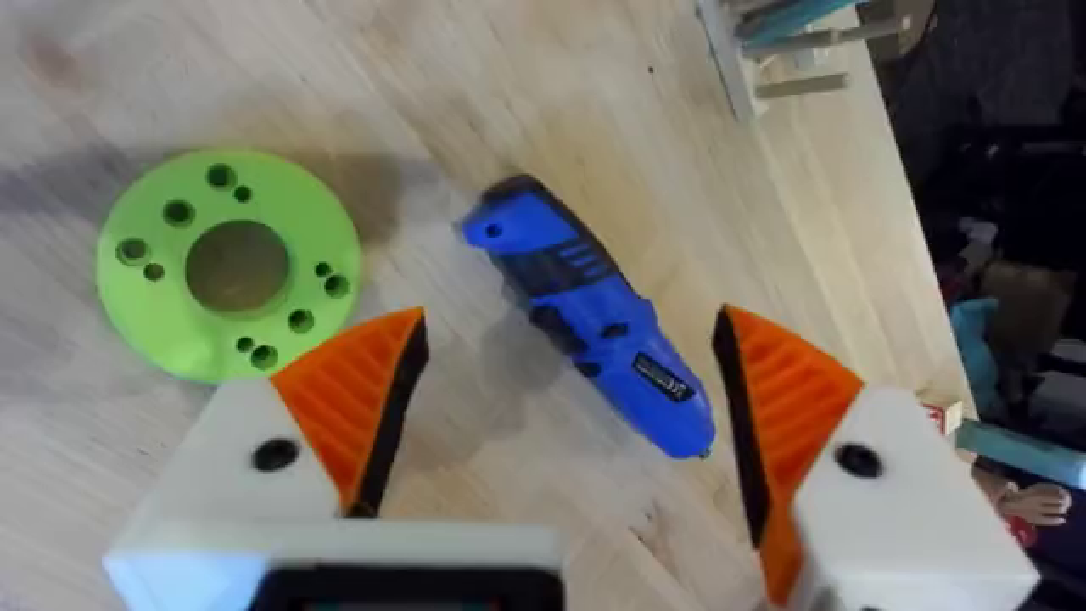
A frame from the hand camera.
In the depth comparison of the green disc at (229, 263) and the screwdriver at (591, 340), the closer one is the green disc.
